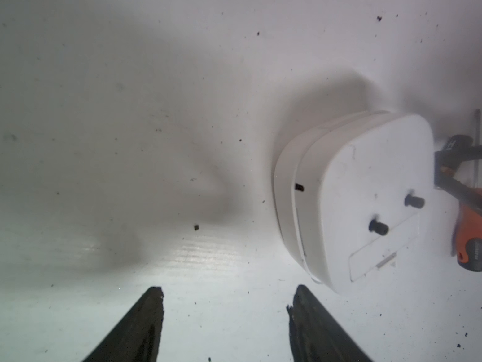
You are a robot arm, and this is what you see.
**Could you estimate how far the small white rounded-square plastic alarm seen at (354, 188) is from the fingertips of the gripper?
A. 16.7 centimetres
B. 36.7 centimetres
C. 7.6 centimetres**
C

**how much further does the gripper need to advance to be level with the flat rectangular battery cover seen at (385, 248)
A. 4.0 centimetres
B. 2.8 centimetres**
B

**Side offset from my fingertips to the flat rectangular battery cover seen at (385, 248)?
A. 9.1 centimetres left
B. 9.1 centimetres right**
B

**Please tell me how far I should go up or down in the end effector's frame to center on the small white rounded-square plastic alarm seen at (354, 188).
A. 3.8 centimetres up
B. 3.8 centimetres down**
A

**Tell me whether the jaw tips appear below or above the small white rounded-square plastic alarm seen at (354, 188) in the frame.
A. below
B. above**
A

